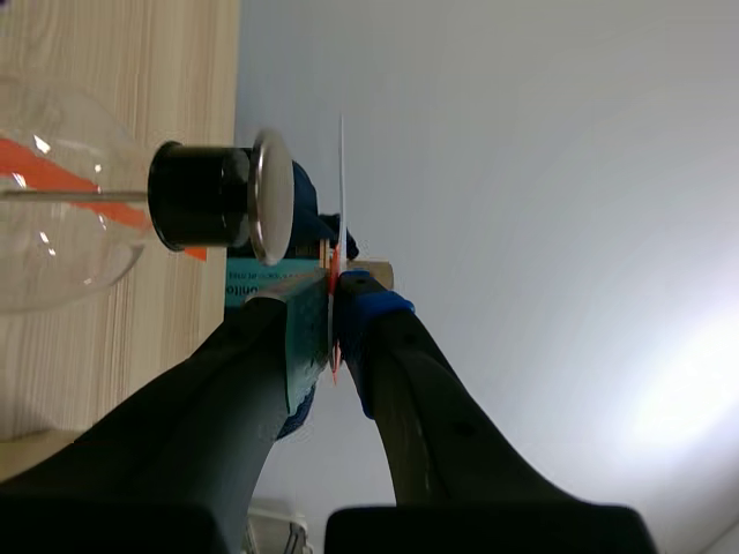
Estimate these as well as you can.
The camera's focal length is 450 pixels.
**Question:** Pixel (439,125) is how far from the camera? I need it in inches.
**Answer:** 40.0 in

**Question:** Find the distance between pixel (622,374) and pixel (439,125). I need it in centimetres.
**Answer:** 97.1 cm

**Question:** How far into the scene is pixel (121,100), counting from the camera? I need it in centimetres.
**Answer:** 32.5 cm

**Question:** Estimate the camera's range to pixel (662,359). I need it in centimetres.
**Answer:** 134.5 cm

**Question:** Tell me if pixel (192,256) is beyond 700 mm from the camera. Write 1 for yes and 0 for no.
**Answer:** 0

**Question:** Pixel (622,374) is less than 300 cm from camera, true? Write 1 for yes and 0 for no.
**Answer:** 1

